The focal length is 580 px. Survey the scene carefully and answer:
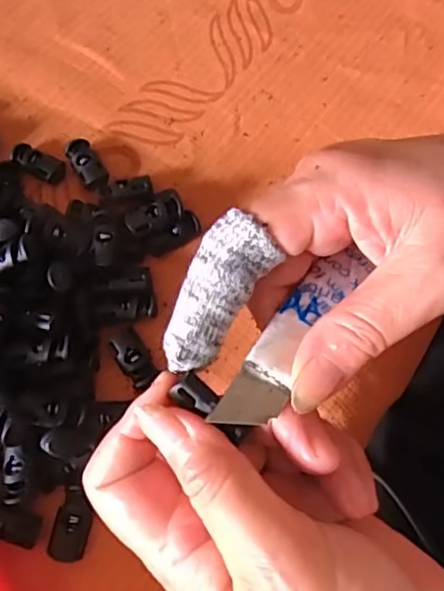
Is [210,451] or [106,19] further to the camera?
[106,19]

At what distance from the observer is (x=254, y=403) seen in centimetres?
18.0

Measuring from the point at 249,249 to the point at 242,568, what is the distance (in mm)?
88

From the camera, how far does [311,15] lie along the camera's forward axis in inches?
12.86

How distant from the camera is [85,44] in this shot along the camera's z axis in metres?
0.320

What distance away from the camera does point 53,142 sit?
299mm

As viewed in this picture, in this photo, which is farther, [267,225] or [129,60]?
[129,60]

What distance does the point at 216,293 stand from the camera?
178 mm

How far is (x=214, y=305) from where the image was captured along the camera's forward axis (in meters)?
0.179

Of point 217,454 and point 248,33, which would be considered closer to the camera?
point 217,454

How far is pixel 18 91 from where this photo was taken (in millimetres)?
309

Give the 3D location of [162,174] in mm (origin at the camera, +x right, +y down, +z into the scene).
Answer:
(-31, -62, 292)

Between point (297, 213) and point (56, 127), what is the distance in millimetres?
181

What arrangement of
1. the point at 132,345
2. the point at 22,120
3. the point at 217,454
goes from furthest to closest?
the point at 22,120, the point at 132,345, the point at 217,454

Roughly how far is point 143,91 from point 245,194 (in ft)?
0.279

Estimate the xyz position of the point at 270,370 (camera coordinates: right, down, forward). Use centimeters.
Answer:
(1.5, 2.3, 18.3)

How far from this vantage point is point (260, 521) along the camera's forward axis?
15.8 centimetres

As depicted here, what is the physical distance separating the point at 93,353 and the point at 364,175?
0.467 feet

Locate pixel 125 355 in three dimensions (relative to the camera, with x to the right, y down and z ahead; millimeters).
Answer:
(-42, 25, 253)

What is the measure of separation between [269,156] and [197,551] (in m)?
0.194

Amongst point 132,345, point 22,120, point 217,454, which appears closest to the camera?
point 217,454

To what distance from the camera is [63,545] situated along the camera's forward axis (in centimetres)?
22.9

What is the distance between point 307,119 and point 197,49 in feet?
0.255
